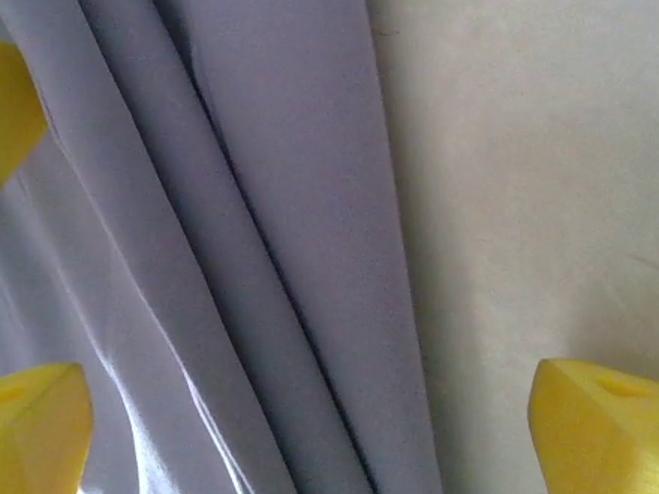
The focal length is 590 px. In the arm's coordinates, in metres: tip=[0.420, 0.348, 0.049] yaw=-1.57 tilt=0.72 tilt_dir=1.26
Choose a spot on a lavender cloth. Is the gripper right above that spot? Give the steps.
Lavender cloth: at (193, 243)
Spot straight below the gripper: (389, 331)
Error right in the picture ≈ -0.041 m
Error up in the picture ≈ 0.011 m
Picture right, in the arm's axes = (cos(yaw), sin(yaw)) = (cos(-1.57), sin(-1.57)) = (0.001, -1.000)
Picture up, in the arm's axes = (-sin(yaw), cos(yaw)) = (1.000, 0.001)
Move = error right · picture right + error up · picture up = -0.041 · (0.001, -1.000) + 0.011 · (1.000, 0.001) = (0.011, 0.041) m
Target = tip + move = (0.420, 0.348) + (0.011, 0.041) = (0.431, 0.389) m
Distance to move = √(0.011² + 0.041²) = 0.042 m
Lined up (within 0.02 m)? 0.042 ≥ 0.02, so no
